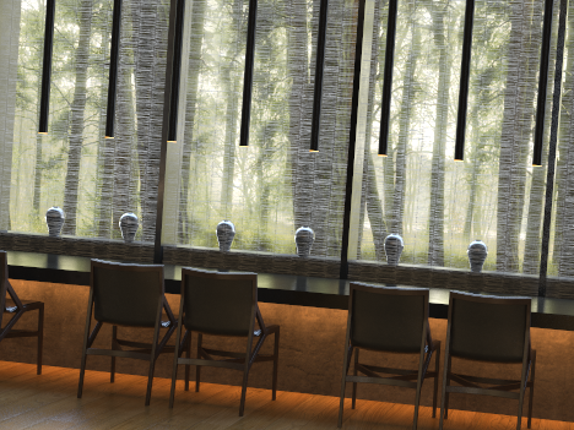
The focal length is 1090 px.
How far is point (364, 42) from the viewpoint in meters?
8.22

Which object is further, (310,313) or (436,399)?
(310,313)

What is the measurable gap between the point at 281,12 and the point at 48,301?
110 inches

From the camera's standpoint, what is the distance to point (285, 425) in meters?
6.12

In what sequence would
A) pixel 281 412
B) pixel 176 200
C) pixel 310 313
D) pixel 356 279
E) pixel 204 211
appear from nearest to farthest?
pixel 281 412 < pixel 310 313 < pixel 356 279 < pixel 176 200 < pixel 204 211

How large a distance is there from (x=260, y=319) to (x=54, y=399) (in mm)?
1283

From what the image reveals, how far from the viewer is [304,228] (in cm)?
837

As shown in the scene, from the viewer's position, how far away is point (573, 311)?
6494 millimetres

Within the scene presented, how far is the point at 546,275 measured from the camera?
25.6ft

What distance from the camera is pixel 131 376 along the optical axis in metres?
7.34

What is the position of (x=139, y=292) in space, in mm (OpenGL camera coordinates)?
(-871, -460, -6555)

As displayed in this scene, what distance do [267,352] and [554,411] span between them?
189 centimetres

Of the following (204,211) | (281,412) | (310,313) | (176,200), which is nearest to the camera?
(281,412)

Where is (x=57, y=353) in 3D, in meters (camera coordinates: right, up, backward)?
(-1.55, -0.94, -7.55)

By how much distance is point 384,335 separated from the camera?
6.18 metres

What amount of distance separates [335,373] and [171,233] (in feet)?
7.30

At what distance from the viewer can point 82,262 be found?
7744mm

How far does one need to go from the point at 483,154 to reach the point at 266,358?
14.7m

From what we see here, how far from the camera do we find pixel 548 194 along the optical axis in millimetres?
7799

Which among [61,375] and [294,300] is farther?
[61,375]

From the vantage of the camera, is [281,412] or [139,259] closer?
[281,412]

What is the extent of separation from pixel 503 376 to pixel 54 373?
2941mm

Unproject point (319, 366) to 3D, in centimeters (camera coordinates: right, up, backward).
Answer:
(21, -99, -704)
